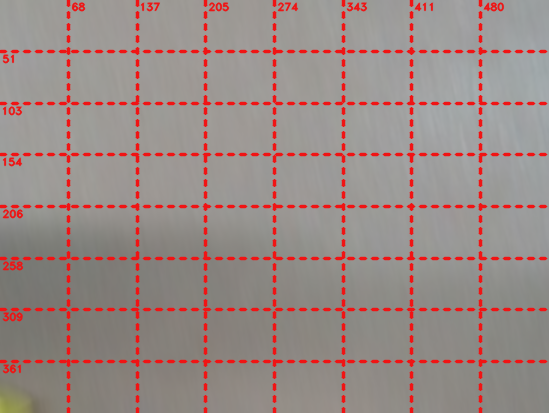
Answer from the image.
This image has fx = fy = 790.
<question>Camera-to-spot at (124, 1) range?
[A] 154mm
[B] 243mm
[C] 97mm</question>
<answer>A</answer>
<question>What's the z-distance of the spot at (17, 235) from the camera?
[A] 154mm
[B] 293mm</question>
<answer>A</answer>
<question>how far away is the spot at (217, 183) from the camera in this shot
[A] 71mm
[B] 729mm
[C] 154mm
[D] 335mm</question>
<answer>C</answer>
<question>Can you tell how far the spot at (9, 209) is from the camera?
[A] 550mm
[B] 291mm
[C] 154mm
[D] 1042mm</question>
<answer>C</answer>
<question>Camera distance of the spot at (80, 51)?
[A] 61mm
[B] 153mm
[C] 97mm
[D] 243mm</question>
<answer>B</answer>
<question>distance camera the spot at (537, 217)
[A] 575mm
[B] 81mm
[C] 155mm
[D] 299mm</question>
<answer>C</answer>
